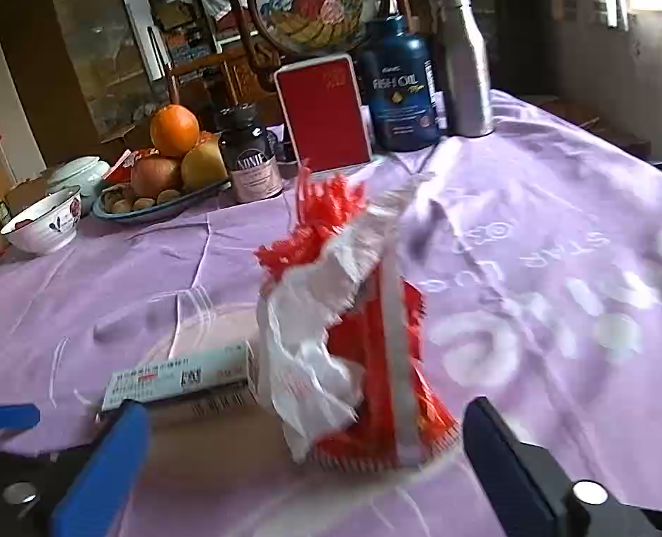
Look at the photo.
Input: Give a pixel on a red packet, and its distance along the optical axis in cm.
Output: [375, 370], 19 centimetres
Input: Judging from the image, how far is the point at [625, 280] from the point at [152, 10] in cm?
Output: 555 centimetres
